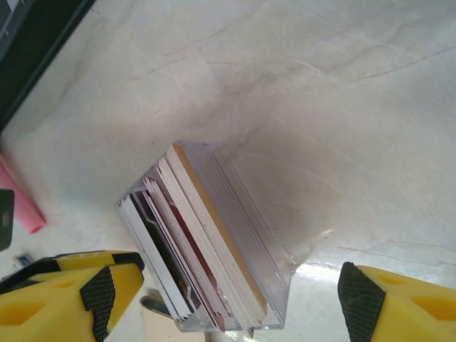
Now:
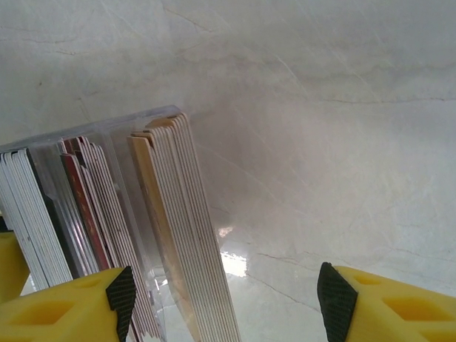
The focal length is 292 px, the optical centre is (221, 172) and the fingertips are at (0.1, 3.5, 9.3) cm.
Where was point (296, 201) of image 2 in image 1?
[361, 188]
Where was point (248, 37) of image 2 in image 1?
[269, 56]
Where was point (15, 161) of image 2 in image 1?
[126, 203]
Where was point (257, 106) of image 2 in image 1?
[294, 109]
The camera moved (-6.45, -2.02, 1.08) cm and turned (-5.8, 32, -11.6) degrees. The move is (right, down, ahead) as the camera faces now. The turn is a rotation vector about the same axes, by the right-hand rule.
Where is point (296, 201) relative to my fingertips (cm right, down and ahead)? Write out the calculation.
Same point in image 1: (361, 188)
Lens distortion: small
With the camera's turn undone = (361, 188) rotated by (5.8, -32, 11.6) degrees = (187, 167)
Disparity in x = 187 - 296 = -109 px
Pixels from centre = 187 - 221 = -34 px
Depth = (focal length · move right - pixels from centre · move ahead) / disparity = (292 · (-6.45) - (-34) · 1.08) / (-109) = (-1883.4 - (-36.72)) / (-109) = -1846.68 / (-109) = 16.9 cm
Right of the camera = (x - centre x) · depth / focal length = (296 - 221) · 16.9 / 292 = 4.3 cm
Down from the camera = (y - centre y) · depth / focal length = (201 - 172) · 16.9 / 292 = 1.7 cm
From the fingertips = (right, down, depth) - fingertips = (4.3, 1.7, 16.9) - (0.1, 3.5, 9.3) = (4.2, -1.8, 7.6) cm
Between the fingers? no
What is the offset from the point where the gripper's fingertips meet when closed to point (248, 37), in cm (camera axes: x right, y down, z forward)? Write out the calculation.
Same point in image 1: (269, 56)
Lens distortion: small
With the camera's turn undone = (269, 56) rotated by (5.8, -32, 11.6) degrees = (128, 9)
Disparity in x = 128 - 248 = -120 px
Pixels from centre = 128 - 221 = -93 px
Depth = (focal length · move right - pixels from centre · move ahead) / disparity = (292 · (-6.45) - (-93) · 1.08) / (-120) = (-1883.4 - (-100.44)) / (-120) = -1782.96 / (-120) = 14.9 cm
Right of the camera = (x - centre x) · depth / focal length = (248 - 221) · 14.9 / 292 = 1.4 cm
Down from the camera = (y - centre y) · depth / focal length = (37 - 172) · 14.9 / 292 = -6.9 cm
From the fingertips = (right, down, depth) - fingertips = (1.4, -6.9, 14.9) - (0.1, 3.5, 9.3) = (1.3, -10.4, 5.6) cm
Between the fingers? no
